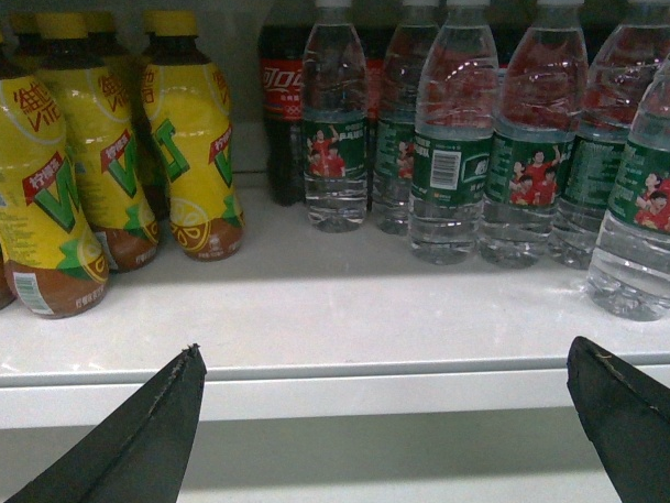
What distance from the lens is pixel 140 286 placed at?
1.244 ft

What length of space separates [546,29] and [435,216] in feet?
0.517

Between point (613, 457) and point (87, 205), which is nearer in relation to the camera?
point (613, 457)

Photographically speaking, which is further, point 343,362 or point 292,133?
point 292,133

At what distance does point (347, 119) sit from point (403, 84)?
0.058 m

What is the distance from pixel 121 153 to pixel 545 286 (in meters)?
0.362

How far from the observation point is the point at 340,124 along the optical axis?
409 mm

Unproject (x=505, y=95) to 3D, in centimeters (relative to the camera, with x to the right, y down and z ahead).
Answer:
(13.1, -12.0, 34.0)

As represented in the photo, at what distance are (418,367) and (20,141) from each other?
28.9 centimetres

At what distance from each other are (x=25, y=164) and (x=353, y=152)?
0.258 meters

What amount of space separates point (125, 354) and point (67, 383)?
1.52 inches

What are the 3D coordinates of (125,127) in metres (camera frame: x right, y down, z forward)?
(-0.162, -0.097, 0.352)

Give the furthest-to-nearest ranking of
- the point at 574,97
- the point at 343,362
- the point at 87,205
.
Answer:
the point at 87,205, the point at 574,97, the point at 343,362

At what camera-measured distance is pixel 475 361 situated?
296mm

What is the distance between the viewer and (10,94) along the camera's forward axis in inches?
10.49

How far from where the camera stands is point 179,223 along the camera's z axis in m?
0.393

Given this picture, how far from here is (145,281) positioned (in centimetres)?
38.8

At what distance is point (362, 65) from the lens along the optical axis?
0.403 m

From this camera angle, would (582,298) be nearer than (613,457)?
No

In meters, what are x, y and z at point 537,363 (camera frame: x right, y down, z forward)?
(0.139, 0.077, 0.297)

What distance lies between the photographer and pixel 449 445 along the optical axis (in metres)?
0.505

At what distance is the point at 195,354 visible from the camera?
0.095 m

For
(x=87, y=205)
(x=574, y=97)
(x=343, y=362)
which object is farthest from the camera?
(x=87, y=205)
